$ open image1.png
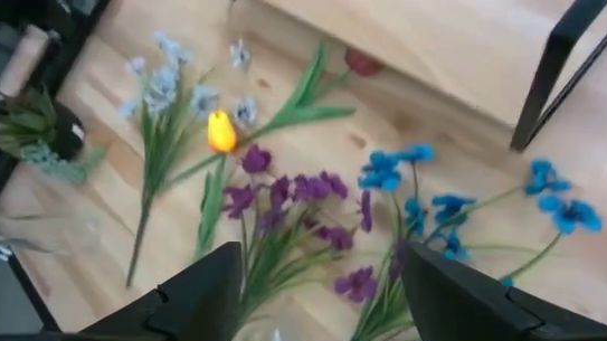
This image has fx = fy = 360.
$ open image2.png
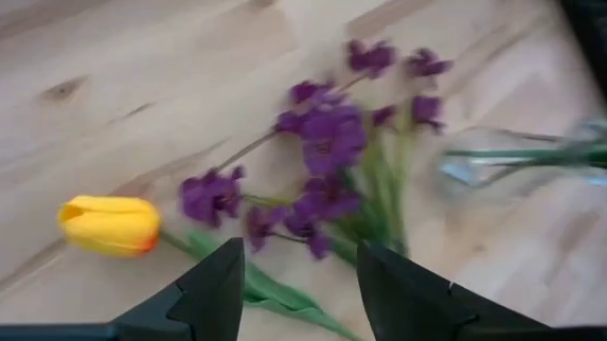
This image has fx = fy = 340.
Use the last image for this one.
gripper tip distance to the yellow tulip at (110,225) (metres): 0.106
